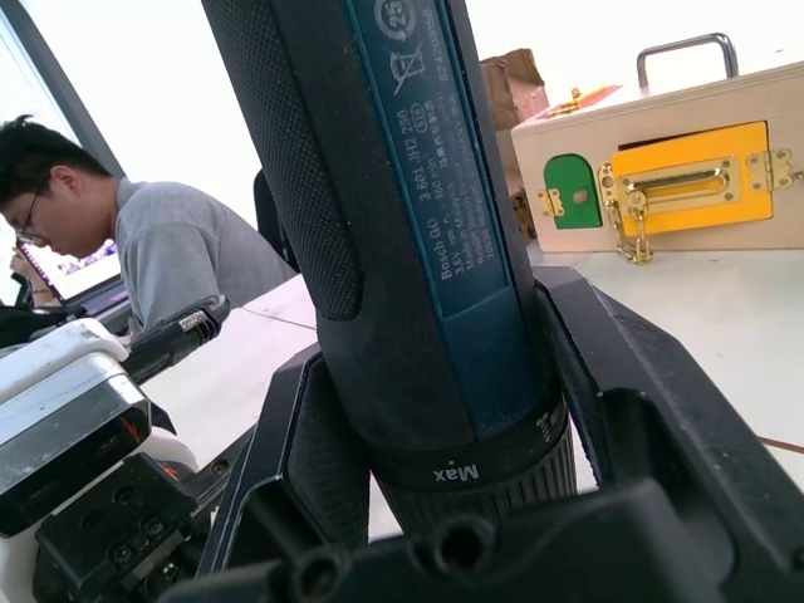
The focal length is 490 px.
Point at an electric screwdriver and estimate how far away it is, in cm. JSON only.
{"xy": [361, 94], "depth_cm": 5.9}
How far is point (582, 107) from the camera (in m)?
0.422
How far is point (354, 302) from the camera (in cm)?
6.8
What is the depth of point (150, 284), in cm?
89.3
